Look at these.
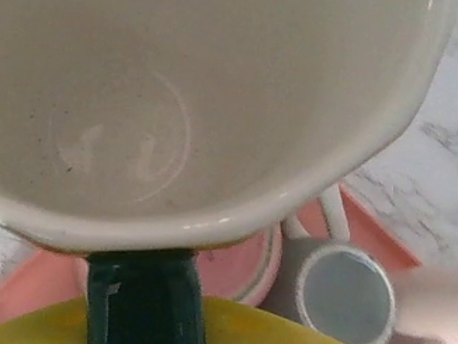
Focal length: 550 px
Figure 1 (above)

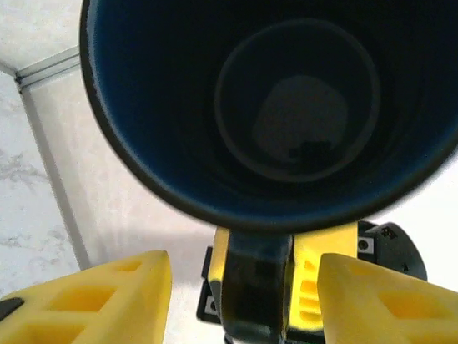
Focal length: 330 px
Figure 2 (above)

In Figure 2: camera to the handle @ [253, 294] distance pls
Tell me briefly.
The camera is 0.074 m from the handle @ [253, 294].
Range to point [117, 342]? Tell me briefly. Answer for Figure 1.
It's roughly 0.067 m from the lens.
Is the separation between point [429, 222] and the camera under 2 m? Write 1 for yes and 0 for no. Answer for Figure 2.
1
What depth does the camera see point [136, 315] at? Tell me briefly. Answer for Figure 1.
Approximately 0.068 m.
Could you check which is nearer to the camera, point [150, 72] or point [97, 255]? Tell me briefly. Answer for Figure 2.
That's point [150, 72].
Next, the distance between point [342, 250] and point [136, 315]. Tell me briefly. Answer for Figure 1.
Roughly 0.221 m.
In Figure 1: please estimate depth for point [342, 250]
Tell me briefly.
Its depth is about 0.279 m.
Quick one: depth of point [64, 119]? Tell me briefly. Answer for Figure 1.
It's 0.127 m away.
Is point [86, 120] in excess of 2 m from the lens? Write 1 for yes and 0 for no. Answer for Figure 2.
0
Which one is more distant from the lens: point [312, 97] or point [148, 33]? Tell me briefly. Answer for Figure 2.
Point [312, 97] lies farther out.
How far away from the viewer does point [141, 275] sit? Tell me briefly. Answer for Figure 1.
Maybe 0.070 m.
